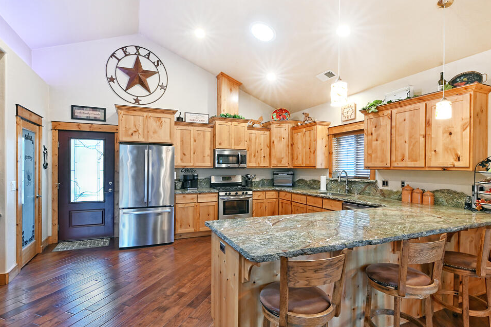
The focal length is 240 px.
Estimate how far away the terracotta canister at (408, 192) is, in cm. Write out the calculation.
Edge pixels: (408, 184), (405, 202)
Real size ~ 25.6 cm
Size in the image = sqrt((408 - 405)**2 + (202 - 184)**2) = 18 px
Depth = focal length * real size / size in the image = 240 * 25.6 / 18 = 341.3 cm
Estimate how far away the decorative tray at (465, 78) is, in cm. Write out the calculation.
Edge pixels: (448, 81), (487, 75)
Real size ~ 46.4 cm
Size in the image = sqrt((487 - 448)**2 + (81 - 75)**2) = 39 px
Depth = focal length * real size / size in the image = 240 * 46.4 / 39 = 285.5 cm
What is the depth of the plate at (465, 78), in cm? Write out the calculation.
Edge pixels: (448, 82), (487, 75)
Real size ~ 46.7 cm
Size in the image = sqrt((487 - 448)**2 + (82 - 75)**2) = 40 px
Depth = focal length * real size / size in the image = 240 * 46.7 / 40 = 280.2 cm
